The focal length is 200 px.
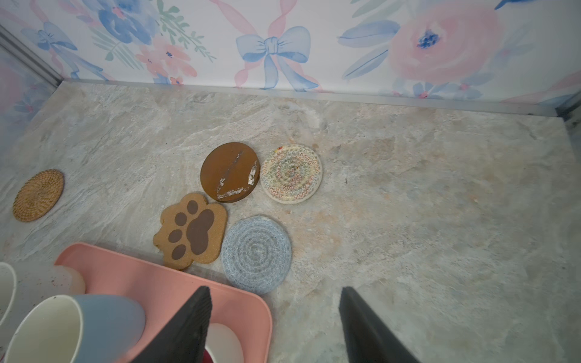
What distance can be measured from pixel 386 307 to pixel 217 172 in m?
0.324

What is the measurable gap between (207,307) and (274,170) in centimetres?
28.7

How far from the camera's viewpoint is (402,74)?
0.364 metres

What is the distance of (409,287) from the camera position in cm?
26.5

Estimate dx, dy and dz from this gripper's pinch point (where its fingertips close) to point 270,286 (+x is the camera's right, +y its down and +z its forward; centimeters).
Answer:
(-1.0, 8.8, 19.4)

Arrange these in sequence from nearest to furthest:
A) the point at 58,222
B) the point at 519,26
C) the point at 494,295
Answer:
the point at 494,295, the point at 519,26, the point at 58,222

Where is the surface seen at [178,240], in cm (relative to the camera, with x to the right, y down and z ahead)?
(-16.3, 9.0, 33.7)

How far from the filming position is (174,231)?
34.5 cm

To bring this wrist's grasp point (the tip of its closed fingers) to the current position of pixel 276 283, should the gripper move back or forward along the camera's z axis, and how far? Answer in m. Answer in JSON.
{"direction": "forward", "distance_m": 0.193}

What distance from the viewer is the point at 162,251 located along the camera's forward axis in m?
0.338

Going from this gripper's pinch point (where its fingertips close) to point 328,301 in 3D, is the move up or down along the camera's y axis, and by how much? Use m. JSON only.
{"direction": "down", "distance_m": 0.099}

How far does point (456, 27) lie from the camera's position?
0.292 metres

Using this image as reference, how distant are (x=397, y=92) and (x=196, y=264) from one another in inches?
18.29

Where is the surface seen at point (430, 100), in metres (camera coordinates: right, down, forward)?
(0.289, -0.142, 0.384)

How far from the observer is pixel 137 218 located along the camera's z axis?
0.371 metres

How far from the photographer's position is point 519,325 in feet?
0.774

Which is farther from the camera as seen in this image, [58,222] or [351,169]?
[58,222]

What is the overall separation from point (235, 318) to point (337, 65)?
0.425 metres

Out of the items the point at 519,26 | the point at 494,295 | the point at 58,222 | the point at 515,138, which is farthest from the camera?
the point at 58,222

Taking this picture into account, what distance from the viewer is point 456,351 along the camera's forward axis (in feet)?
0.771

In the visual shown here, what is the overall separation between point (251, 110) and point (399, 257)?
1.192 ft

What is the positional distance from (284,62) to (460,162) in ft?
1.128

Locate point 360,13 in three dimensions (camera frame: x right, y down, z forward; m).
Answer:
(0.125, -0.235, 0.305)

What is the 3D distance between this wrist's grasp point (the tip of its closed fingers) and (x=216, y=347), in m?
0.173

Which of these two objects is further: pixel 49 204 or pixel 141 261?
pixel 49 204

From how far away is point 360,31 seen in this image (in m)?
0.325

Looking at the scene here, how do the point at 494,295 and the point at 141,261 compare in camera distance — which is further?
the point at 141,261
